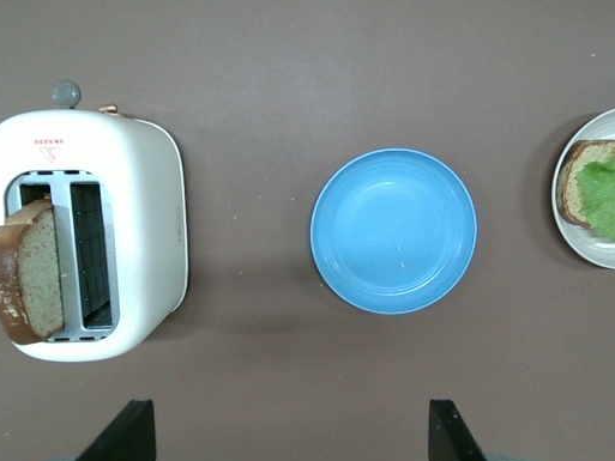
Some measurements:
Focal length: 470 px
[request] Considering the toaster at <107, 165> and the blue plate at <395, 213>, which is farther from the gripper's fingertip position?
[A] the blue plate [B] the toaster
[reply] A
[request] I'm trying to figure out the layout here. Is the blue plate at <395, 213> on the left or the right of the slice at <24, 273> in the photo?
[A] left [B] right
[reply] B
[request] The toaster at <107, 165> won't move. To reach it, does the slice at <24, 273> go up or down in the image?
[A] down [B] up
[reply] B
[request] Does a 30 cm forward stroke of the gripper carry the fingertips past the slice at <24, 273>?
[A] Yes [B] No
[reply] A
